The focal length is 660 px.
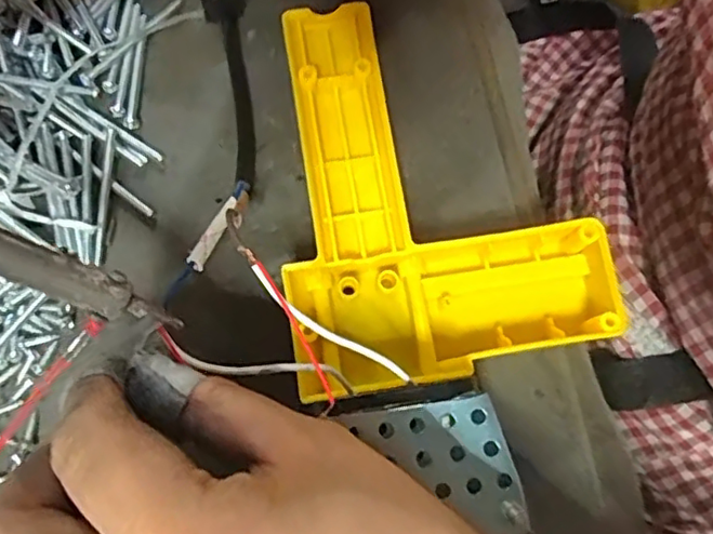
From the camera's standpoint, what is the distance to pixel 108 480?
0.430 feet

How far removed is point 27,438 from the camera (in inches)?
9.41

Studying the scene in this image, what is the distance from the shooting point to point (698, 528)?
1.066ft

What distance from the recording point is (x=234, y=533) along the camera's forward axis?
0.123m

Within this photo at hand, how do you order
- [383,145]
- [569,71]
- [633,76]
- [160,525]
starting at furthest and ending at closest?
[569,71], [633,76], [383,145], [160,525]

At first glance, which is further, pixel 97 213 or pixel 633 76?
pixel 633 76

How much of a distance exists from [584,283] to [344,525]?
6.28 inches

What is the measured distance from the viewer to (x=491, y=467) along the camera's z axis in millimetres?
211

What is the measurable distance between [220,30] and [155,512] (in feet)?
0.763

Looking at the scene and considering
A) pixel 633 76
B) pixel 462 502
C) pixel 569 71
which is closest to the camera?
pixel 462 502

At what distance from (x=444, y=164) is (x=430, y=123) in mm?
19

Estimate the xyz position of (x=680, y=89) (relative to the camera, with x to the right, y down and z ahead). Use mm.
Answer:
(138, -76, 281)

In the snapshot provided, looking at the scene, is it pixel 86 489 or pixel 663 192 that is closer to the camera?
pixel 86 489

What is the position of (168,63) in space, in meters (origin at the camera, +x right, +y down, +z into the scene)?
(-0.083, -0.090, 0.291)

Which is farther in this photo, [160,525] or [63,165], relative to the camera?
[63,165]

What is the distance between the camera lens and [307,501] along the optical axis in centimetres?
13.4

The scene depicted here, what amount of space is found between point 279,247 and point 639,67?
0.240 m

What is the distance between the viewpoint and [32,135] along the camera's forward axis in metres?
0.264

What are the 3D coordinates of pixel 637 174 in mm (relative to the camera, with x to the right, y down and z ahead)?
(133, -44, 311)

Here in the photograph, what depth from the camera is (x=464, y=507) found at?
20.9 cm

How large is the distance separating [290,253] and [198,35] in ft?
0.376

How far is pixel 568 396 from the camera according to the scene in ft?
0.816

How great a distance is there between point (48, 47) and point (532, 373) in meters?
0.241
